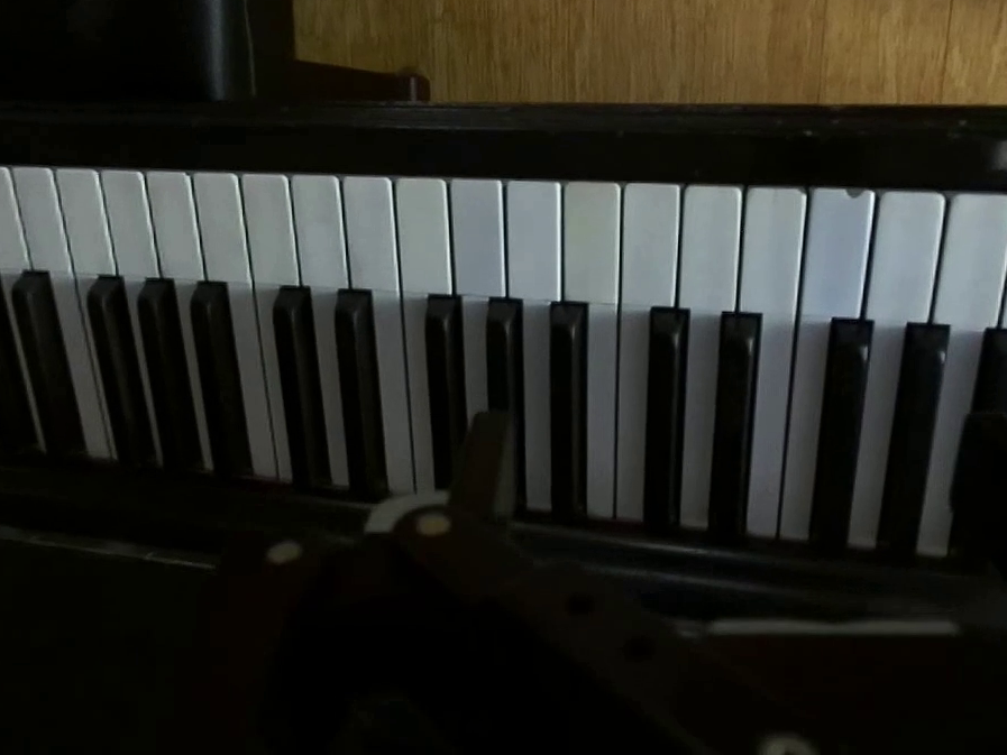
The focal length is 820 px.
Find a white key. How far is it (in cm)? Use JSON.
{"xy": [980, 212], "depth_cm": 29.0}
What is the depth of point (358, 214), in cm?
34.3
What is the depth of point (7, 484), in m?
0.401
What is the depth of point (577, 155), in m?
0.333
